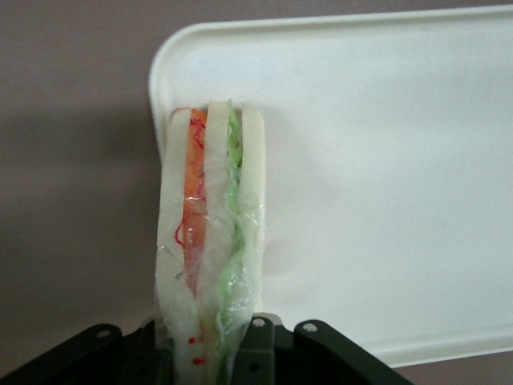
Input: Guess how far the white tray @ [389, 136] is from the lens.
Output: About 204 mm from the camera.
